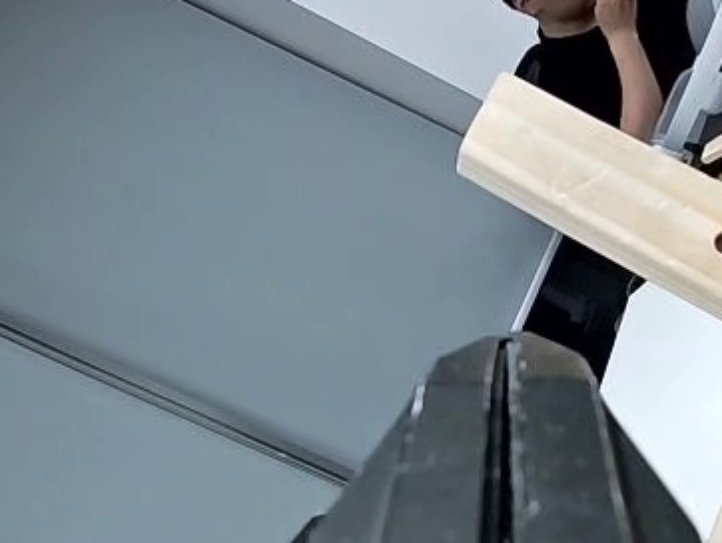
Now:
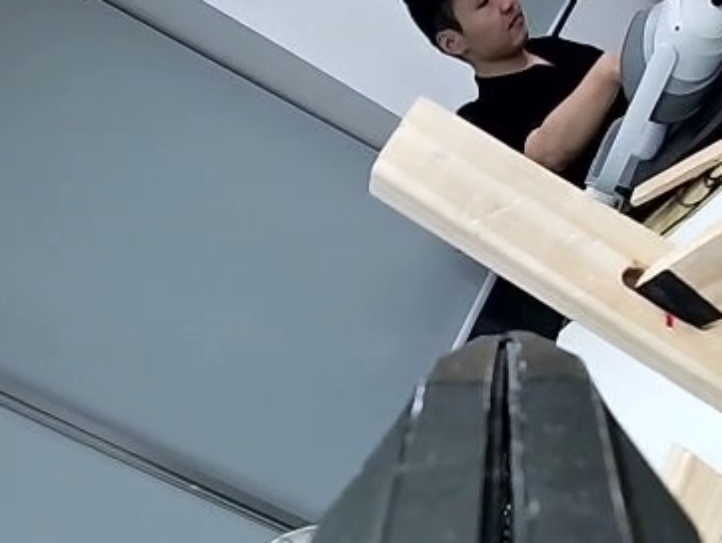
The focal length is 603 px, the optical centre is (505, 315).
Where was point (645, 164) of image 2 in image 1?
[715, 118]
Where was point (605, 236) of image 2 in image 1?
[695, 202]
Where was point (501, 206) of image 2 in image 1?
[586, 178]
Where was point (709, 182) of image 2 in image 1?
out of view
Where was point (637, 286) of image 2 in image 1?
out of view
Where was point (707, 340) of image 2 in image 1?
out of view
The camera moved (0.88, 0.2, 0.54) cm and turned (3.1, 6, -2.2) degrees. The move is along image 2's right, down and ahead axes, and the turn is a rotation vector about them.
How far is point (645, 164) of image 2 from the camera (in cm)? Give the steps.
Same point in image 1: (715, 118)
Lens distortion: small
Corrected for the turn = (715, 118) rotated by (-3.1, -6, 2.2) degrees = (650, 165)
Parallax in x = 650 - 645 = 5 px, too small to triangulate
Depth: about 75.6 cm
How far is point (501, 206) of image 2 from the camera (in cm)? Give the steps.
Same point in image 1: (586, 178)
Lens distortion: small
Corrected for the turn = (586, 178) rotated by (-3.1, -6, 2.2) degrees = (526, 215)
Parallax in x = 526 - 501 = 25 px
Pixels from centre = 526 - 505 = 21 px
Depth = (focal length * move right - pixels from centre * move ahead) / parallax = (603 * 0.88 - 21 * 0.54) / 25 = (530.64 - 11.34) / 25 = 519.3 / 25 = 20.8 cm
